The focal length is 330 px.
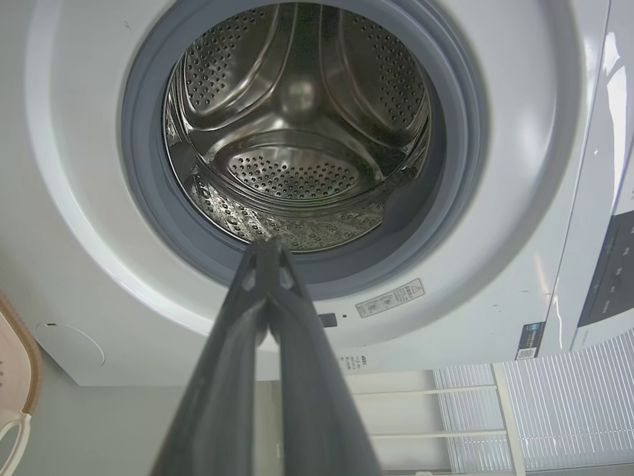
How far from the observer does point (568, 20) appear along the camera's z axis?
24.4 cm

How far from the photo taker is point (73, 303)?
398 mm

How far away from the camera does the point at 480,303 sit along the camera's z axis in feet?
1.28

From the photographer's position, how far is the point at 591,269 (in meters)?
0.37

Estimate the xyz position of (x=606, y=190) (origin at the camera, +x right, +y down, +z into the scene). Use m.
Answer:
(0.262, -0.043, 0.321)

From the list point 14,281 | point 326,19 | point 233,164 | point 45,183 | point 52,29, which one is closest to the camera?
point 52,29

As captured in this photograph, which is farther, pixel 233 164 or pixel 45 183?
pixel 233 164

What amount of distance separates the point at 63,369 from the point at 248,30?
0.69 metres

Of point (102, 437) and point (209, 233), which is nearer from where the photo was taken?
point (209, 233)

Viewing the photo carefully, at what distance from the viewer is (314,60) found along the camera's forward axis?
60.5cm

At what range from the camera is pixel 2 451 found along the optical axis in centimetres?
29.0

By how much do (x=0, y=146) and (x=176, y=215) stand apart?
18.5 centimetres

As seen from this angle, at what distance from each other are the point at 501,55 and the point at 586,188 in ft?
0.48

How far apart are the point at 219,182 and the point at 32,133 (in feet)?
1.53

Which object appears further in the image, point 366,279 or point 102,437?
point 102,437

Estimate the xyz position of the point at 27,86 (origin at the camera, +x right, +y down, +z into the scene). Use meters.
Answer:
(-0.257, -0.136, 0.250)

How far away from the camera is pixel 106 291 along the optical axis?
384 millimetres

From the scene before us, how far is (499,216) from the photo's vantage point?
34.6cm

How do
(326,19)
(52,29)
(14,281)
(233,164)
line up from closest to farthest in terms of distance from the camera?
(52,29)
(14,281)
(326,19)
(233,164)

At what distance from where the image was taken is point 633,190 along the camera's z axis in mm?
325

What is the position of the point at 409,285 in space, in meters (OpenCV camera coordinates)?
(0.106, 0.056, 0.402)

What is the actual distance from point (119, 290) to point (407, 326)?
0.36 meters

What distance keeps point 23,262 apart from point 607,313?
2.335 feet
